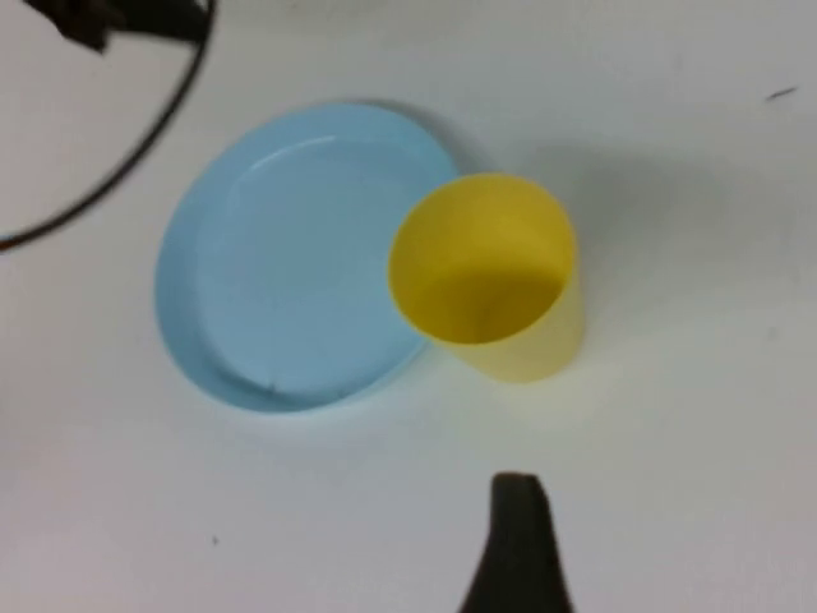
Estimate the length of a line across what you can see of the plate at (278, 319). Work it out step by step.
Actual span ≈ 19.6 cm
Edges: (267, 410), (331, 105)
Apparent span = √((331 − 267)² + (410 − 105)²) = 312 px
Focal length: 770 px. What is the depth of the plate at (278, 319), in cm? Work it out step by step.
Distance = focal length × actual span ÷ apparent span = 770 × 19.6 ÷ 312 = 48.4 cm
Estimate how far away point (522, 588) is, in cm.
8.4
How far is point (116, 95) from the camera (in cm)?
58.1
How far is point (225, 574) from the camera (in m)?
0.414
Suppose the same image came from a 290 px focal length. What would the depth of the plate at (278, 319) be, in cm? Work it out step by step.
Distance = focal length × actual span ÷ apparent span = 290 × 19.6 ÷ 312 = 18.2 cm
